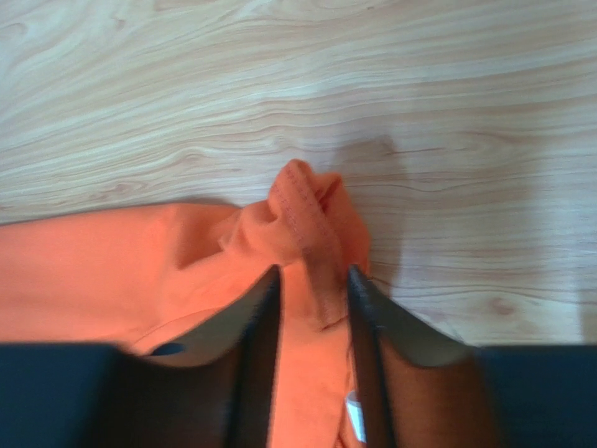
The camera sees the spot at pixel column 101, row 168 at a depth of 10.3 inches.
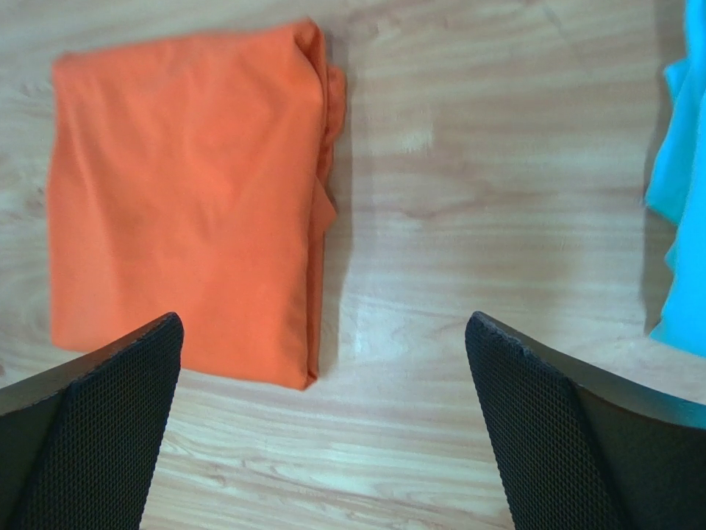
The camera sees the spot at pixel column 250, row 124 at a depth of 11.4 inches.
